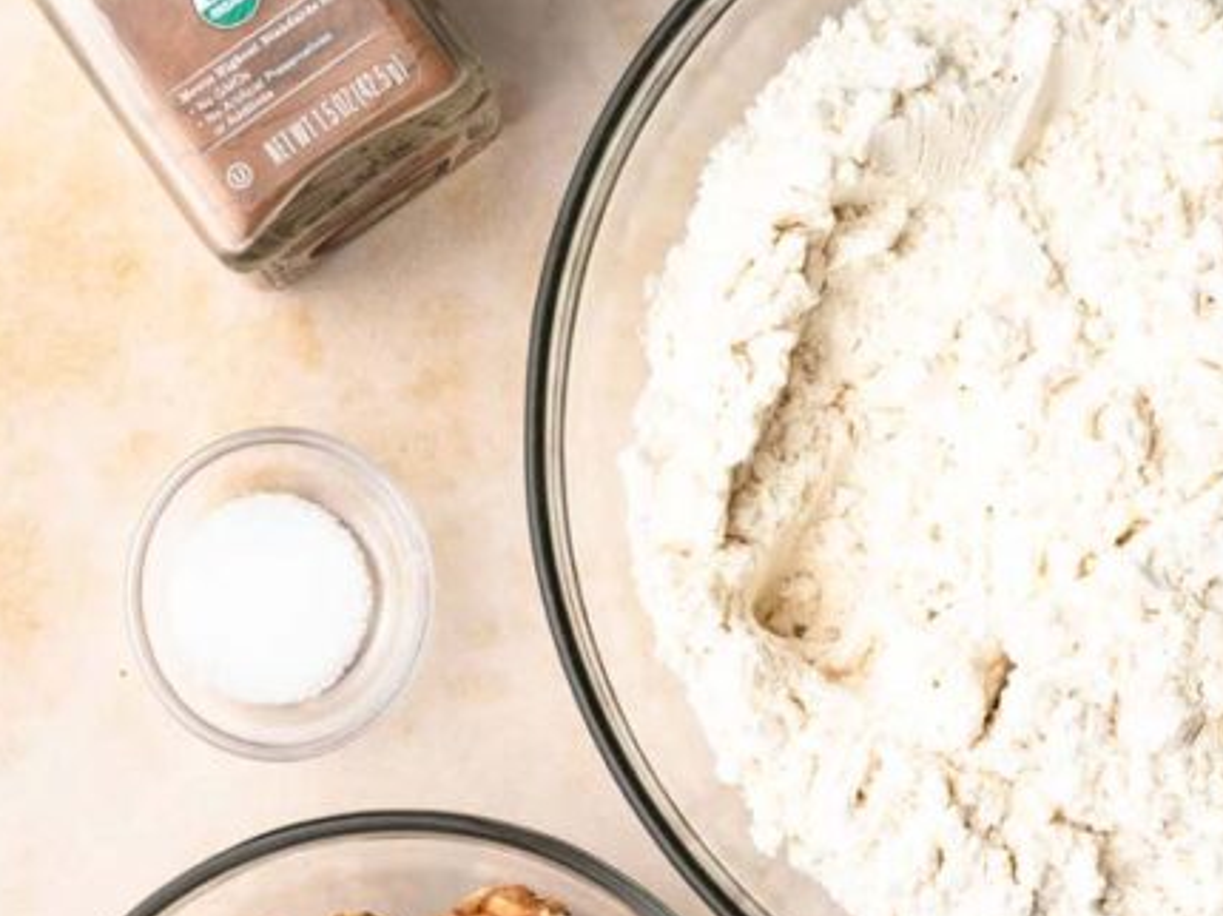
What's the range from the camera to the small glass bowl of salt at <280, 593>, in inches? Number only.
21
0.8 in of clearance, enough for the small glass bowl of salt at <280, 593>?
No
